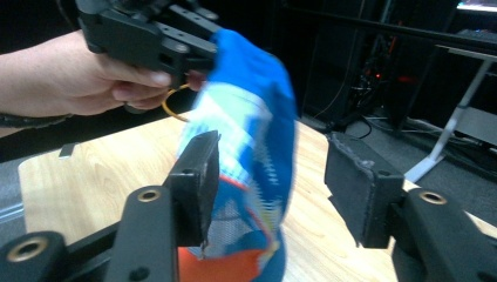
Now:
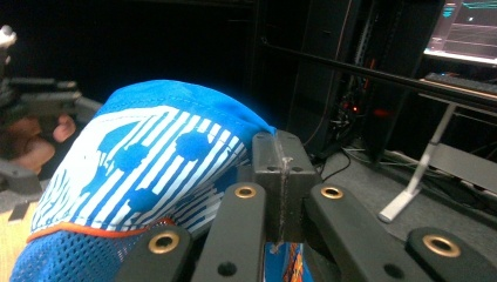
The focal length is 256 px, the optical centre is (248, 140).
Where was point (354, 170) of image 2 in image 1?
[375, 138]
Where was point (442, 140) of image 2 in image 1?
[472, 103]
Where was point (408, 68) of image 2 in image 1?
[440, 25]
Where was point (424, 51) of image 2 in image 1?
[458, 5]
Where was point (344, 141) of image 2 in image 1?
[365, 109]
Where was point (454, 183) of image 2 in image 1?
[481, 151]
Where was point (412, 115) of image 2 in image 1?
[439, 80]
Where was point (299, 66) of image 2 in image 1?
[320, 28]
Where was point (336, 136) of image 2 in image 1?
[358, 104]
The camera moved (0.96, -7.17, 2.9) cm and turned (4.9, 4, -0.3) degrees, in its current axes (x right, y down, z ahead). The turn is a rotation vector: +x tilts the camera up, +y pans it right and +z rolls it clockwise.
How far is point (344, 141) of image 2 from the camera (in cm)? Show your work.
In image 1: (365, 109)
Lens distortion: small
Corrected for the turn = (365, 109) rotated by (-4.9, -4, 0.3) degrees = (343, 132)
Disparity in y = 132 − 141 = -9 px, too small to triangulate
Depth ≈ 202.7 cm
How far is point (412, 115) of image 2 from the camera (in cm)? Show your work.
In image 1: (439, 80)
Lens distortion: small
Corrected for the turn = (439, 80) rotated by (-4.9, -4, 0.3) degrees = (410, 106)
Disparity in y = 106 − 115 = -9 px, too small to triangulate
Depth ≈ 176.3 cm
